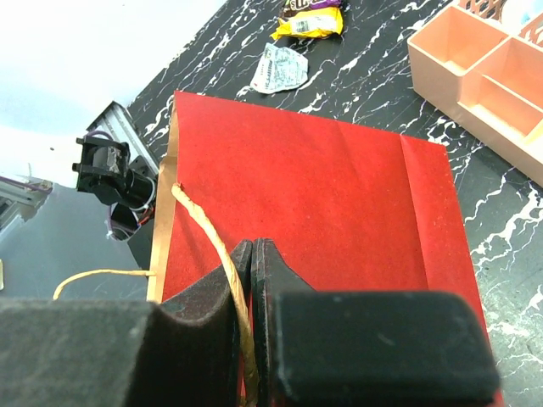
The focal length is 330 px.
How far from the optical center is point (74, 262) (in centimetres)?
64.5

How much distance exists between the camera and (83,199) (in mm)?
705

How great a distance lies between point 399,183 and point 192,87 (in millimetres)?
526

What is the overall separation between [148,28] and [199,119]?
0.638 meters

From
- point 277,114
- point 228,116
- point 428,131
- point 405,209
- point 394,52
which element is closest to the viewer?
point 228,116

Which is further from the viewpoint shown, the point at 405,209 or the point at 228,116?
the point at 405,209

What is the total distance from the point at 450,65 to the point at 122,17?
614 millimetres

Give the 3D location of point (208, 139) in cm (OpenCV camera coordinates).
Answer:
(-3.8, -4.0, 19.7)

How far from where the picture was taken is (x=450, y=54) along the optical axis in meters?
0.425

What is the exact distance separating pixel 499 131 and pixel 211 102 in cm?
31.1

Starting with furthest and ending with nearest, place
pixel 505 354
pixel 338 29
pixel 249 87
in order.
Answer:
pixel 249 87 > pixel 338 29 > pixel 505 354

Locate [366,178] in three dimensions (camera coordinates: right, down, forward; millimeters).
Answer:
(72, -22, 255)

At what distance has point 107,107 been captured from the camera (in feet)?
2.520

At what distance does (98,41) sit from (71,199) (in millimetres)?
337

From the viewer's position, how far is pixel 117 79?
73.7 centimetres

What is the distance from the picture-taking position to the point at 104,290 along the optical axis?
1.903 feet

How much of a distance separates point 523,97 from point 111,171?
53.4 cm

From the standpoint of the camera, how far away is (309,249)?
20.4 centimetres

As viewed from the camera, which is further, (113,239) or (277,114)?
(113,239)

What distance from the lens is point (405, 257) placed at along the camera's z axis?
0.817 ft

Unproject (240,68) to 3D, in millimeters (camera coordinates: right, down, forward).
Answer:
(-60, -261, 627)

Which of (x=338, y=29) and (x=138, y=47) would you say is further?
(x=138, y=47)

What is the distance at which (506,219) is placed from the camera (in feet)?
1.162
